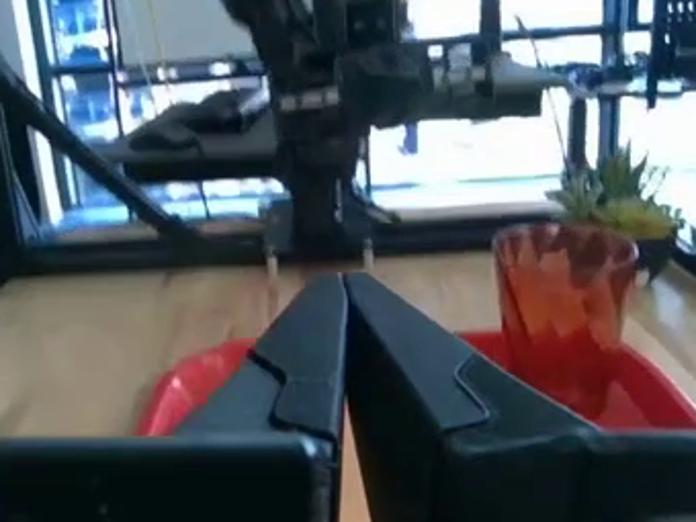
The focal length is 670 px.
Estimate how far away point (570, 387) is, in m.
0.461
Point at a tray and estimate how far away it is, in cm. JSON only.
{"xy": [647, 400], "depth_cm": 44.7}
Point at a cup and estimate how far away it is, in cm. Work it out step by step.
Location: (566, 265)
Endpoints: (500, 303), (620, 328)
Size in pixels = sqrt((620 - 500)^2 + (328 - 303)^2) = 123 px
Physical size ≈ 8.0 cm
Distance from the camera = focal length * physical size / size in pixels = 670 * 8.0 / 123 = 43.6 cm
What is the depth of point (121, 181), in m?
0.761
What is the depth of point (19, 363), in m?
0.571
